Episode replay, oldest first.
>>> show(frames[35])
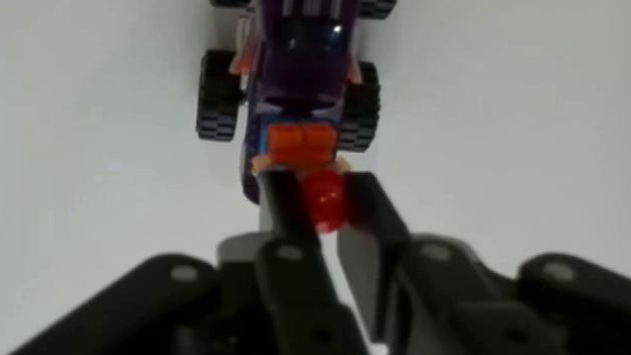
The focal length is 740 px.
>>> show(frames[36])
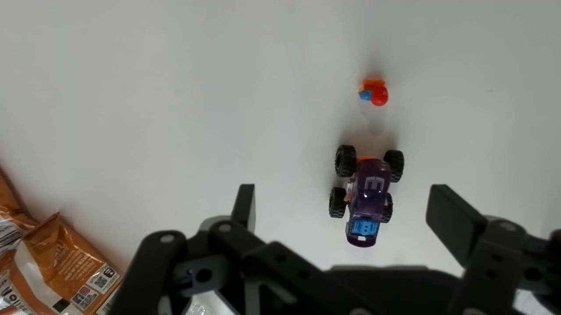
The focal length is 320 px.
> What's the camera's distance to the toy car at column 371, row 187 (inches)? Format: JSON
{"result_in": 9.6}
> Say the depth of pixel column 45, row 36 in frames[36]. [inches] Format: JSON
{"result_in": 10.1}
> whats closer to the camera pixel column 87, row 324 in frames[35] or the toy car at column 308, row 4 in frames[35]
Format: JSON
{"result": "pixel column 87, row 324 in frames[35]"}
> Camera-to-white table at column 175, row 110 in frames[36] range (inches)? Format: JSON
{"result_in": 10.8}
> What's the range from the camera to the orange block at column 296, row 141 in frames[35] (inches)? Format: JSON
{"result_in": 7.1}
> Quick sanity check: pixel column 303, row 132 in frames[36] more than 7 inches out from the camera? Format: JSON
{"result": true}
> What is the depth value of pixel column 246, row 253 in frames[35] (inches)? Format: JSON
{"result_in": 5.6}
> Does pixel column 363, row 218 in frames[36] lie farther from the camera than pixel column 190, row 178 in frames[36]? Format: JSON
{"result": false}
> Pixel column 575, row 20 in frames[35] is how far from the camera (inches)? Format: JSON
{"result_in": 9.3}
